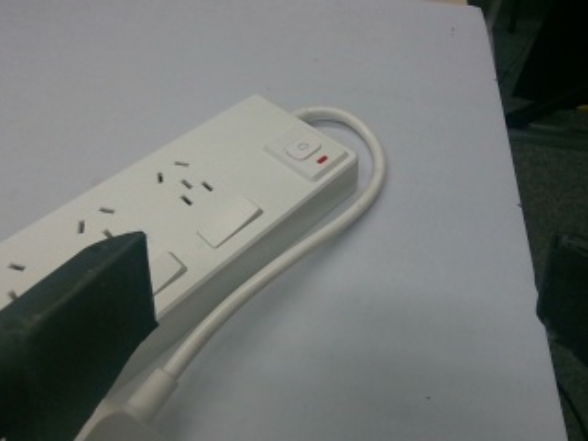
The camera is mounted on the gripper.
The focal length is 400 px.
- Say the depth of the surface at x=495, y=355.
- It's roughly 169 millimeters from the lens.
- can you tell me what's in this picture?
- a white power strip with its cord looped alongside it sits on a pale tabletop, with dark gripper fingers poking in at the edges.
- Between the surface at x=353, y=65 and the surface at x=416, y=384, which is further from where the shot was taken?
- The surface at x=353, y=65 is the more distant one.
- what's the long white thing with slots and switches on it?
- a power strip
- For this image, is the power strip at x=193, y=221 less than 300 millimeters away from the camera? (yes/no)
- Yes
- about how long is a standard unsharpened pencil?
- it's roughly 19 cm, or about 7.5 inches long.
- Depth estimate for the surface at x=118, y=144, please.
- 267 millimeters.
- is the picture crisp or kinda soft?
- a bit soft and grainy
